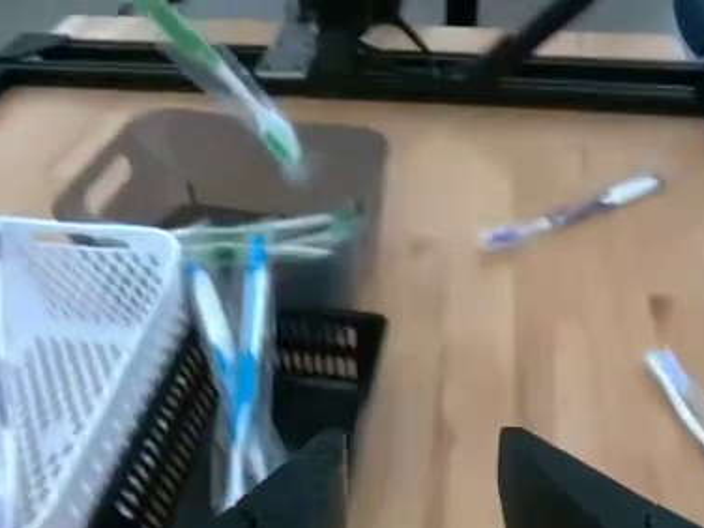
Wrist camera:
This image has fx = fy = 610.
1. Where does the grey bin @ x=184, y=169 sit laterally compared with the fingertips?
Left by 0.153 metres
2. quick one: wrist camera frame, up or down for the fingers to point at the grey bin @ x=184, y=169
Up
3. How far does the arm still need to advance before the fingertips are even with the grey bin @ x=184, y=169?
About 0.400 metres
